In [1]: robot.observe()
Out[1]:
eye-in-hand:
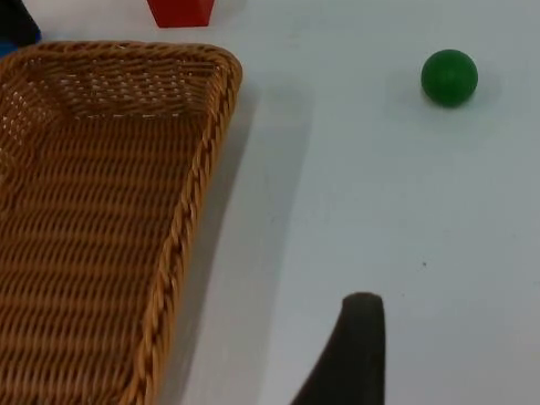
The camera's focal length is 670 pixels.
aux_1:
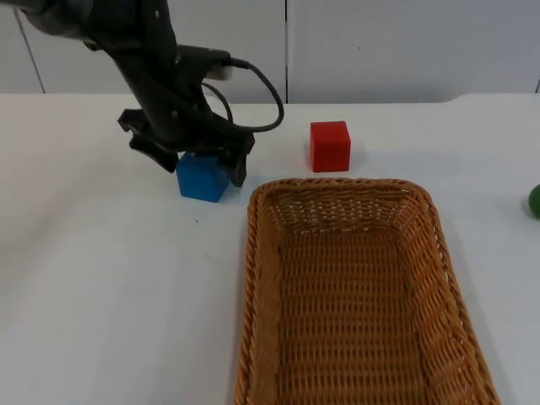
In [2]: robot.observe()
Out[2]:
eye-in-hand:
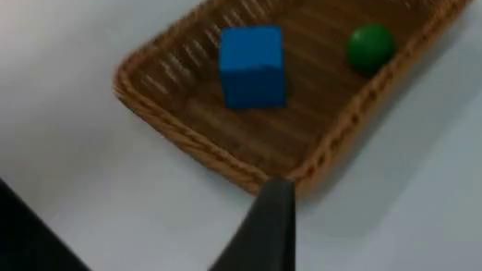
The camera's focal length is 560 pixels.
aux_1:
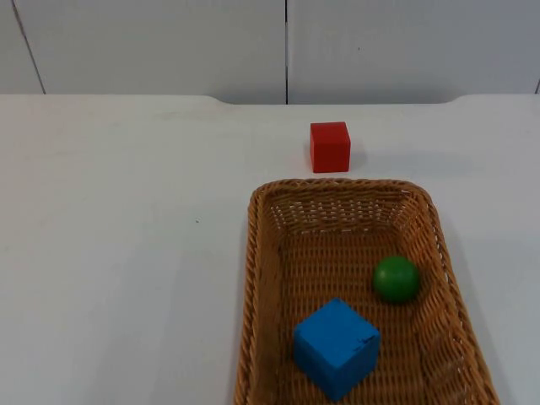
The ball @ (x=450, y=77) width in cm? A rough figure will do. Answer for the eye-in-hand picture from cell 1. 4
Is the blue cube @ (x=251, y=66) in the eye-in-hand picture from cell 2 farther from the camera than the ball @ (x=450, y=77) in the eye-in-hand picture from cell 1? No
